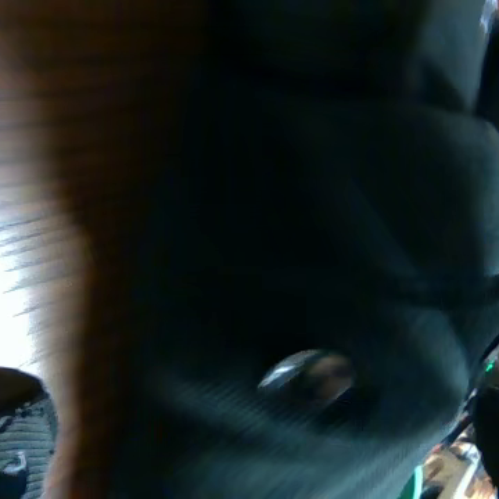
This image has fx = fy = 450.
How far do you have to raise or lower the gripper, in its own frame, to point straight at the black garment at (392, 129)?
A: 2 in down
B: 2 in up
B

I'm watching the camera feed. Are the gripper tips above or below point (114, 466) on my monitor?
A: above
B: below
A

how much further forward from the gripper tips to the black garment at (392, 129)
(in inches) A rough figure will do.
1 in

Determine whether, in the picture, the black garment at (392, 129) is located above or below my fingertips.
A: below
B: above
B

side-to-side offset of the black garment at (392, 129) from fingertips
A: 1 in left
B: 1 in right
B

